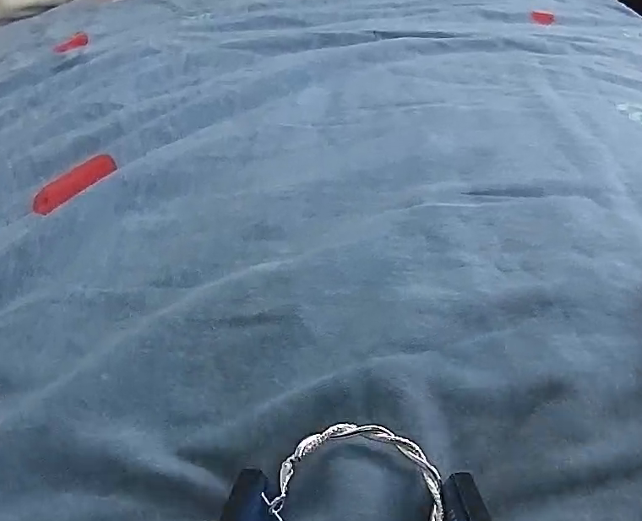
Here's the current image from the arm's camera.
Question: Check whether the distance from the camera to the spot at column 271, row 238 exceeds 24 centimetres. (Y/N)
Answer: N

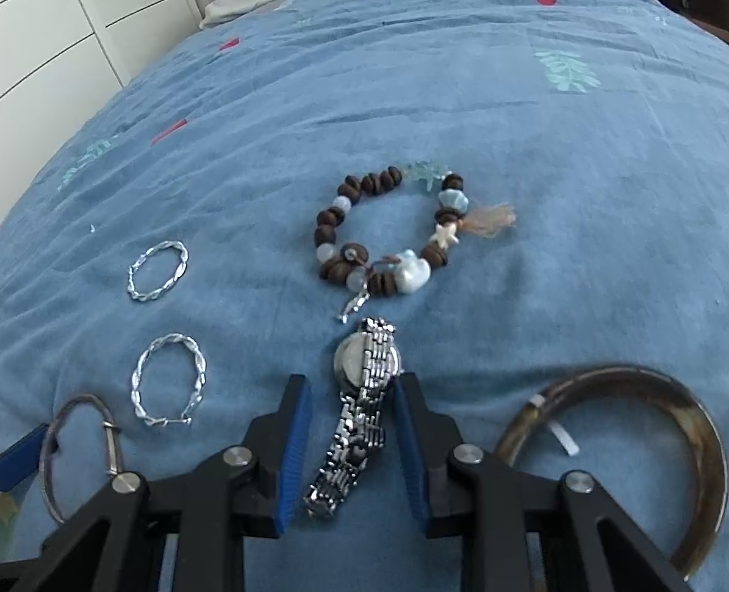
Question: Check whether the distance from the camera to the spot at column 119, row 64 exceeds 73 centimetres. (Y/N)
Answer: Y

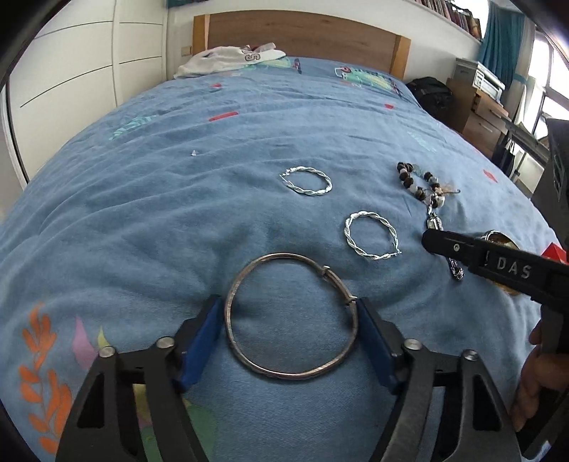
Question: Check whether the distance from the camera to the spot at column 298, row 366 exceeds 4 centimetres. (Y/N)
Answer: Y

